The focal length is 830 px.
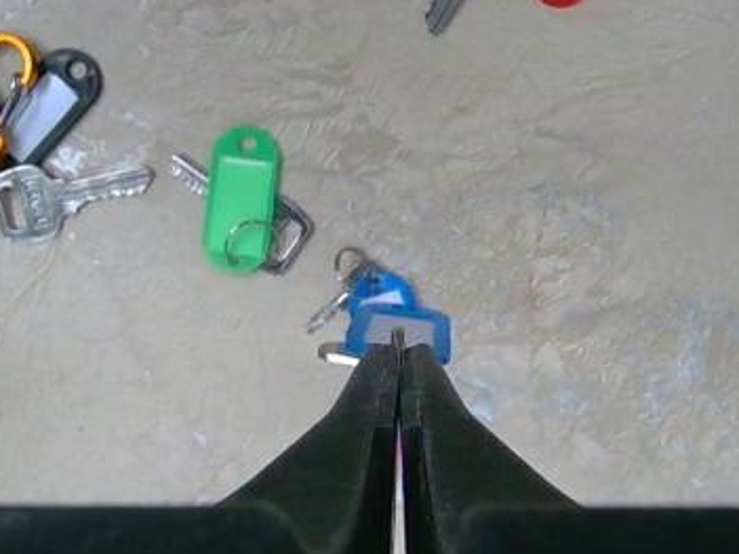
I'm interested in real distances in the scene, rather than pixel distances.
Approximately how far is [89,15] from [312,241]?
10.6cm

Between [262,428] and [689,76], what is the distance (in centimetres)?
18.7

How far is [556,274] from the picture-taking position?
277mm

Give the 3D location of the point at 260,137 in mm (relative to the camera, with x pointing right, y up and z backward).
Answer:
(-36, 46, -276)

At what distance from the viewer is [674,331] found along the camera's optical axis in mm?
277

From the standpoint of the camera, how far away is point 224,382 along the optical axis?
28.2 centimetres

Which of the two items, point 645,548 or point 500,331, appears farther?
point 500,331

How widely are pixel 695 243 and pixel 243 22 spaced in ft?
0.56

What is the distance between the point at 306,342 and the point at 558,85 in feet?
0.40

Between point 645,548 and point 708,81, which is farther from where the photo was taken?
point 708,81

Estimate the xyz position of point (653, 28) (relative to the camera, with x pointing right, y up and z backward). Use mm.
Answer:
(96, 84, -273)

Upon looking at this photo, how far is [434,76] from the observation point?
276mm

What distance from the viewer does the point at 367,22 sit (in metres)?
0.28

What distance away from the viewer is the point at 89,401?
28.3cm

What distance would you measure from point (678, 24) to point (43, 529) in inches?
11.12

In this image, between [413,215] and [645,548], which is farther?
[413,215]

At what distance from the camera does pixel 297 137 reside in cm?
27.8

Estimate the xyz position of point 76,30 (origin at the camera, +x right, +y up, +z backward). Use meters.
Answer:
(-0.097, 0.082, -0.279)

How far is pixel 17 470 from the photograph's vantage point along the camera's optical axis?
28.5 centimetres

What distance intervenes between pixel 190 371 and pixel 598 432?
0.460ft

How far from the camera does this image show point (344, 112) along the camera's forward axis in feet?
0.91
